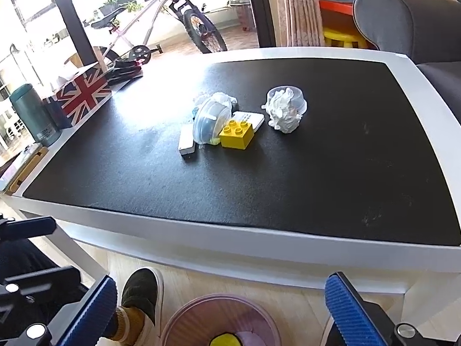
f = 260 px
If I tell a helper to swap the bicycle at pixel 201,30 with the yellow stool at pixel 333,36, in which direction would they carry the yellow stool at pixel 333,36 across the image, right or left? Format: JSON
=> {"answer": "left"}
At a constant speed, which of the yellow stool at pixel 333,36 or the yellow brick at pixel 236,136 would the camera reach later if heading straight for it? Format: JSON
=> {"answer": "the yellow stool"}
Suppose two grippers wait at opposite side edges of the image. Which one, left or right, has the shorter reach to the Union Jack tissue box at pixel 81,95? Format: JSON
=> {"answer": "left"}
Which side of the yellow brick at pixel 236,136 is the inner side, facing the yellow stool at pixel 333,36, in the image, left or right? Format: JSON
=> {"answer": "right"}
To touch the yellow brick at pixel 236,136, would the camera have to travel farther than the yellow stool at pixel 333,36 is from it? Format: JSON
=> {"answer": "no"}
